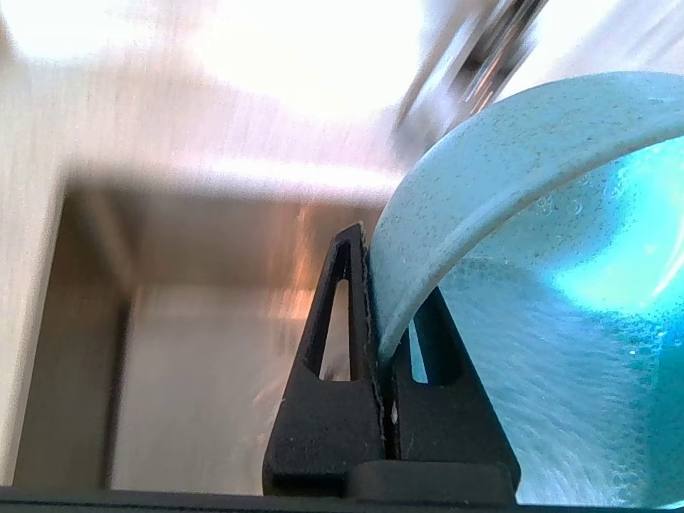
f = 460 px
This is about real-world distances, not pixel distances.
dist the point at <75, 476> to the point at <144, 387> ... 143 mm
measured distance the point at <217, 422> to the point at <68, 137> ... 288 mm
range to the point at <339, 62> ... 394 mm
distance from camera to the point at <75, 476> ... 297 mm
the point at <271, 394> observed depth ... 474 mm
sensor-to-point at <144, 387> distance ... 438 mm
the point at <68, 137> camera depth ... 302 mm
